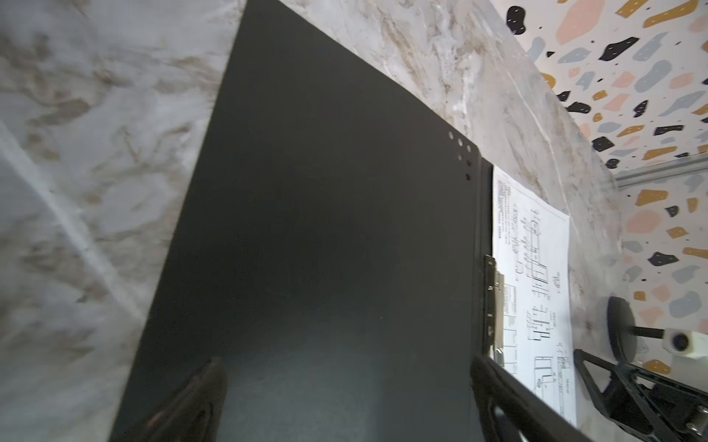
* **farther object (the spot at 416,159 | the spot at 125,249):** the spot at 416,159
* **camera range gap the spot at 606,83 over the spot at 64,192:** 14.1 in
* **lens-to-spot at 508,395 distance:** 2.9 in
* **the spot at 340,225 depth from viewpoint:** 6.4 in
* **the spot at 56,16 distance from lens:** 4.1 in
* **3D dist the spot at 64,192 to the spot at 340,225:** 5.0 in
